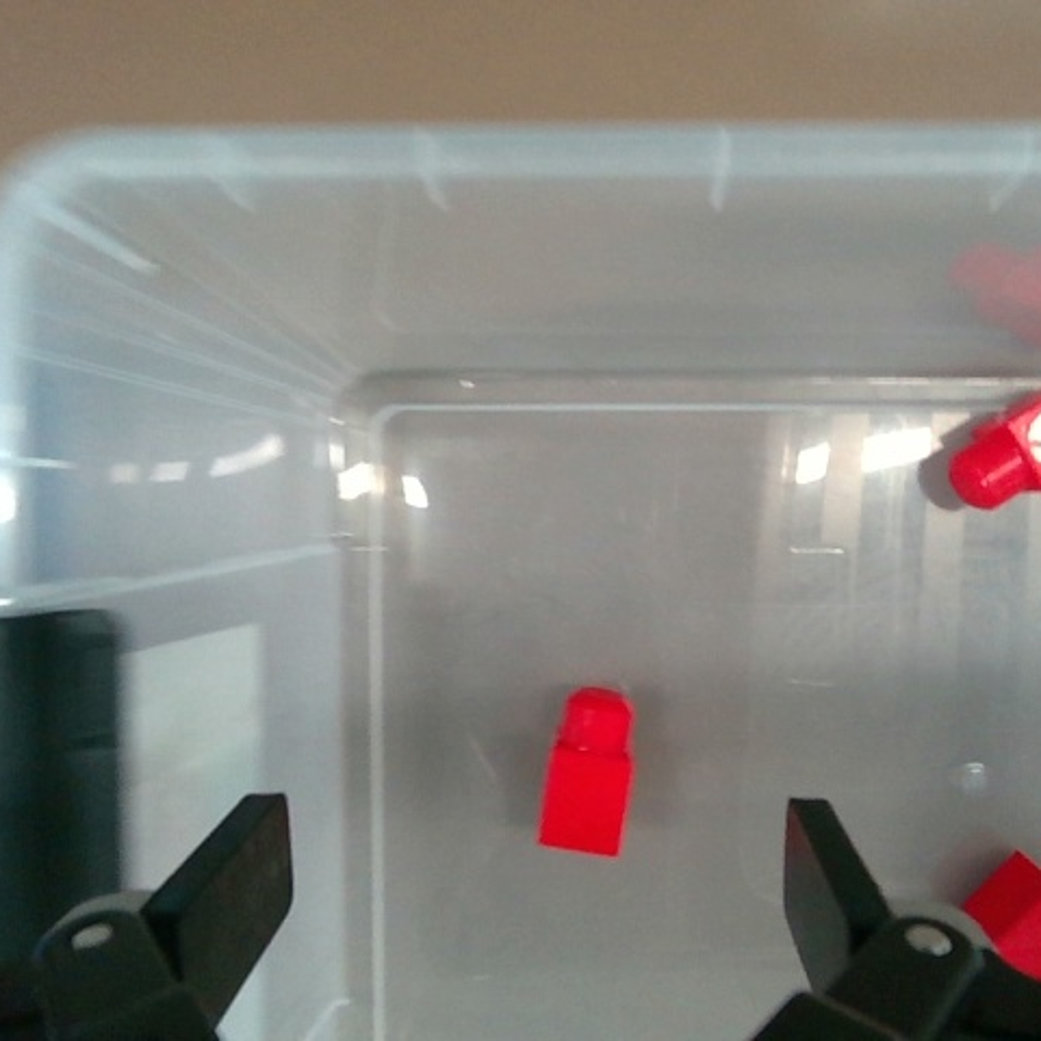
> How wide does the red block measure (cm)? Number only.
3.2
